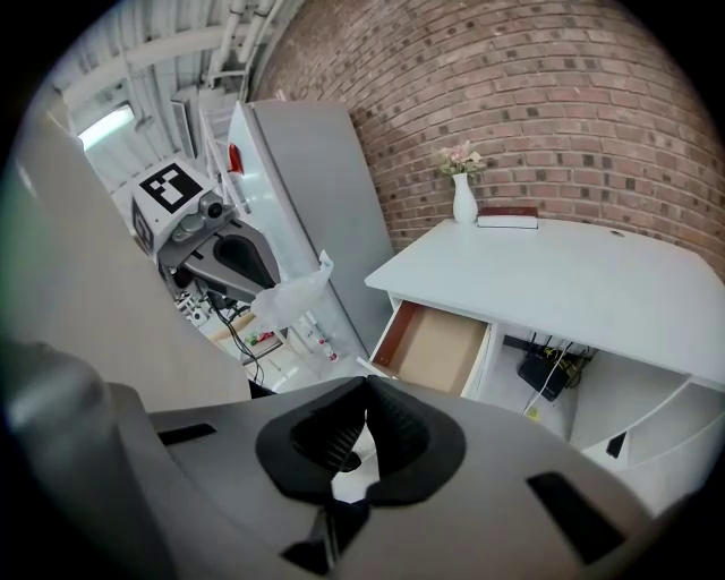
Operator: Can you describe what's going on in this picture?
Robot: A fisheye view over a black-fingered gripper shows a white desk by a wall, with its drawer pulled open and another robotic gripper off to the left.
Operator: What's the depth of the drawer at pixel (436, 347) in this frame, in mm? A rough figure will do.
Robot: Its depth is about 549mm.
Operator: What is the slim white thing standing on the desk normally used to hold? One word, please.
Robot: Flowers
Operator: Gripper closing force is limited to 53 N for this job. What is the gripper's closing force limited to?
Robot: The closing force is limited to 53 N.
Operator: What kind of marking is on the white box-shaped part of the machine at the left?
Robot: A black and white square marker
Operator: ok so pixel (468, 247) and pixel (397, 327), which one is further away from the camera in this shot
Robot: Pixel (397, 327) sits farther back.
